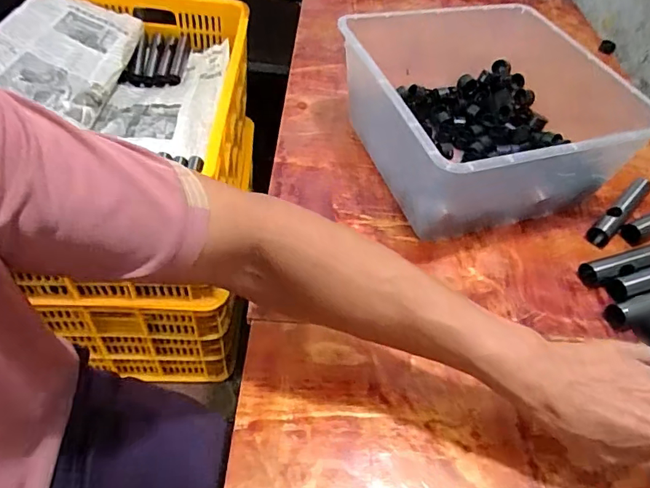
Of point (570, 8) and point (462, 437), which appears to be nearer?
point (462, 437)

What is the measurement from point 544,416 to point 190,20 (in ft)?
3.463

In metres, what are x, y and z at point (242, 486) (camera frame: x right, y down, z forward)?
(-0.064, 0.188, 0.386)

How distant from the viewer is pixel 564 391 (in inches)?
13.82

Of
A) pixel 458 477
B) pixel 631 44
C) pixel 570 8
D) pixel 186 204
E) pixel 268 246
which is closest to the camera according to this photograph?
pixel 186 204

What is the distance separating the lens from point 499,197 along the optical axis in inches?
20.21

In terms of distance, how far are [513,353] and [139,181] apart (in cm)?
27.8

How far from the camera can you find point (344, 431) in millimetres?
420

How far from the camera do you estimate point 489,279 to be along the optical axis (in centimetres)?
53.4

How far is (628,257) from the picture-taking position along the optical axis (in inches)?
21.10

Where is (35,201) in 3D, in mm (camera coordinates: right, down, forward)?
(-140, -21, 238)

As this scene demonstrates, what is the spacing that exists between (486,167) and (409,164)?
85 millimetres

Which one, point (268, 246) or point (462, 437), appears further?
point (462, 437)

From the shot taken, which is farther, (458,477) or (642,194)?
(642,194)

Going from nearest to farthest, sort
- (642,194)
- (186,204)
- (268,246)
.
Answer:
(186,204), (268,246), (642,194)

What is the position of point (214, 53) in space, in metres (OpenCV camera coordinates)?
(-0.239, -0.413, 1.040)

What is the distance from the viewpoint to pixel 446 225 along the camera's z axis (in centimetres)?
53.5

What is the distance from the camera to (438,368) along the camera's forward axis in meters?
0.462

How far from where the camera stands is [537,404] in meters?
0.353

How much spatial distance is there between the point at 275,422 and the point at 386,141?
0.323 meters

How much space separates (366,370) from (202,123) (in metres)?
0.670

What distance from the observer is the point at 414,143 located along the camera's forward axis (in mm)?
469

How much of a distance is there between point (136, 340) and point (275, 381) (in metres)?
0.636
